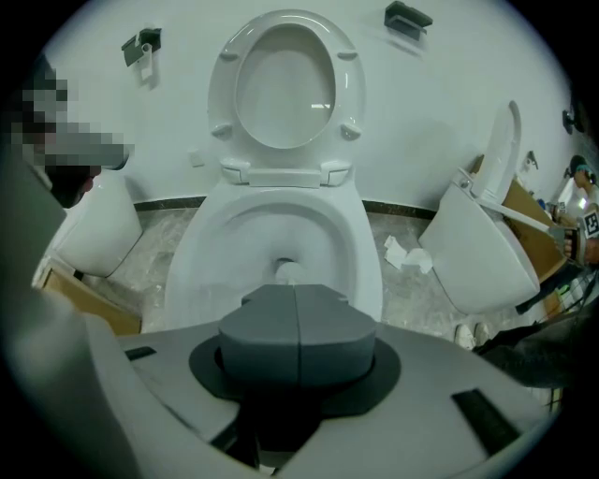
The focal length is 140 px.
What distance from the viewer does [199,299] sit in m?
0.179

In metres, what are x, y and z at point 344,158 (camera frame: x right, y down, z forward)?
(0.109, -0.190, 0.297)

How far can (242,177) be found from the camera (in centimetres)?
31.1

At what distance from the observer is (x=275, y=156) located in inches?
11.40

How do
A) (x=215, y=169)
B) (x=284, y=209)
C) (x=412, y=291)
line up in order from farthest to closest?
(x=215, y=169)
(x=412, y=291)
(x=284, y=209)

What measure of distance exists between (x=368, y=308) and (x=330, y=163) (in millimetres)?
308

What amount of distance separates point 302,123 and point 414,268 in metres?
0.816

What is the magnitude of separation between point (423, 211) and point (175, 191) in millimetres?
1800

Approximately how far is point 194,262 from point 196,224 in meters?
0.084

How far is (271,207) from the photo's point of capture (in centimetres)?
36.8

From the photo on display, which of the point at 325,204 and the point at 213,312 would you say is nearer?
the point at 213,312

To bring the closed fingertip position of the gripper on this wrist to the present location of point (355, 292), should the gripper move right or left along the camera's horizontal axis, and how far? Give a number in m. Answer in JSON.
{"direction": "right", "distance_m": 0.084}

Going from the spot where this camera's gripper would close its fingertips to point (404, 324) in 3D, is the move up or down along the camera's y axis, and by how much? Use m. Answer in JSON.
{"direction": "down", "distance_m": 0.302}

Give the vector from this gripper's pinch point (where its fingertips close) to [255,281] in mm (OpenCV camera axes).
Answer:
(-114, 63, 266)

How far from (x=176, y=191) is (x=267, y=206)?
0.908 m

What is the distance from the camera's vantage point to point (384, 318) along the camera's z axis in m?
0.478

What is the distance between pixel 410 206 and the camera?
0.830m

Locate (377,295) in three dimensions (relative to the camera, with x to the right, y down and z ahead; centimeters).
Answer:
(10.9, 7.7, 17.2)

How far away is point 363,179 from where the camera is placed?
726mm

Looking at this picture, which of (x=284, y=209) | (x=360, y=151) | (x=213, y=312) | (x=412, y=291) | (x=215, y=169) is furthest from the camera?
(x=215, y=169)

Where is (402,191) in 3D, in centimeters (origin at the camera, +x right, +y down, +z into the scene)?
(66.5, -30.7, 75.7)

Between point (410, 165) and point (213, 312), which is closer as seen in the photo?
point (213, 312)

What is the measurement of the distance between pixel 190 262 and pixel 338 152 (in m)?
0.371

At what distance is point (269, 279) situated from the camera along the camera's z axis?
16.43 inches

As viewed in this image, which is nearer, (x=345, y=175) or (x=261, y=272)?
(x=345, y=175)

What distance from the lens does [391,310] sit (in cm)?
49.8

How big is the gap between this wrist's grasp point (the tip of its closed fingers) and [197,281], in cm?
17.7
